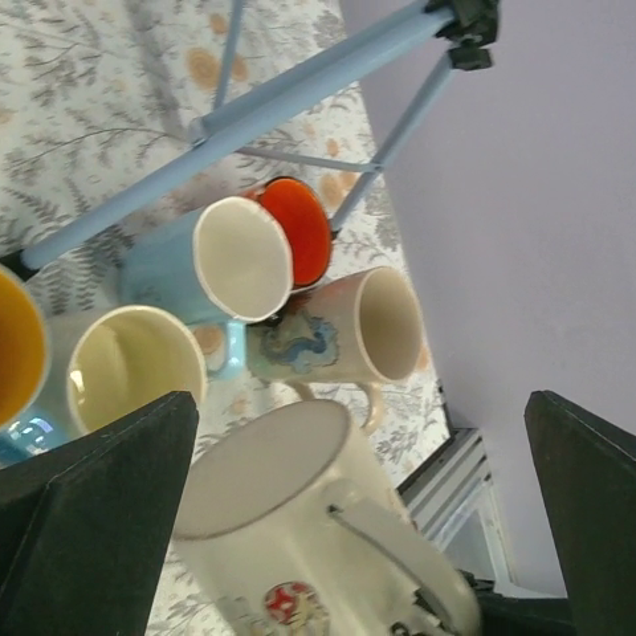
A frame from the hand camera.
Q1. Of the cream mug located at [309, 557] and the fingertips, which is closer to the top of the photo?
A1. the fingertips

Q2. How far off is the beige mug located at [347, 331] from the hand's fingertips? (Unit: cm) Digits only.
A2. 27.4

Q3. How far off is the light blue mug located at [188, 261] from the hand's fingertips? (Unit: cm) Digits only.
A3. 23.2

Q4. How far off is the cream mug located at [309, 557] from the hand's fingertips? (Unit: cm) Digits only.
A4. 11.1

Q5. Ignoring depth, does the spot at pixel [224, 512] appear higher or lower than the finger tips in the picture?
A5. lower

